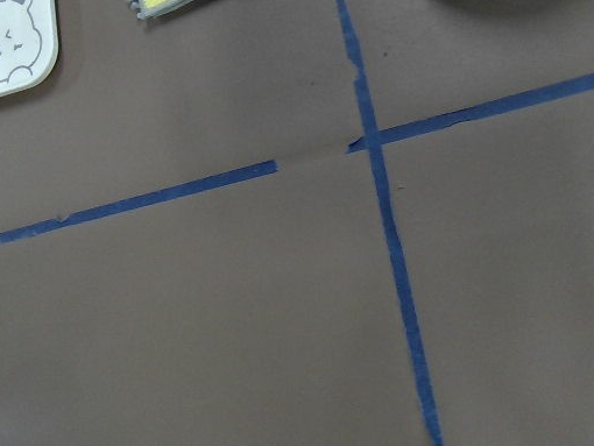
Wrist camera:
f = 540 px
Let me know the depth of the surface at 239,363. 15.7 in.
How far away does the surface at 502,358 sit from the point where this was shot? It's 13.8 in away.
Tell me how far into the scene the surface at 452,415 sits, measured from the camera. About 14.0 in.
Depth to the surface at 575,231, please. 13.5 in, roughly.
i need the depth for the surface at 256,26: Somewhere near 16.0 in.
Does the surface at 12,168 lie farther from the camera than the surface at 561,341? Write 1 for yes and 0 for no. 1
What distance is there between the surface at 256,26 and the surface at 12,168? The distance is about 9.8 in.
